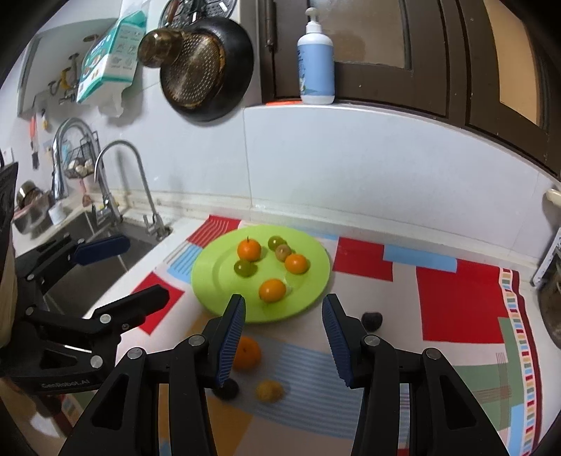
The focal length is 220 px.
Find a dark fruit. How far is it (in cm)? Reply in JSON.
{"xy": [227, 389], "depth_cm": 17.7}
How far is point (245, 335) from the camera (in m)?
0.256
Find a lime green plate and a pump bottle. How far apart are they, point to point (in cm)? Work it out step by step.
Lime green plate: pixel (210, 281), depth ≈ 32.1 cm
Pump bottle: pixel (316, 63), depth ≈ 25.4 cm
Gap across the image ≈ 38.1 cm
Depth gap = 32.1 - 25.4 = 6.7 cm
Straight-line distance = √(gap across the image² + depth gap²) = √(38.1² + 6.7²) = 38.7 cm
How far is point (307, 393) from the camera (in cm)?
19.1
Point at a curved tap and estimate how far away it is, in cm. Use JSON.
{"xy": [143, 182], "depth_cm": 39.6}
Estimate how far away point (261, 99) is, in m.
0.372
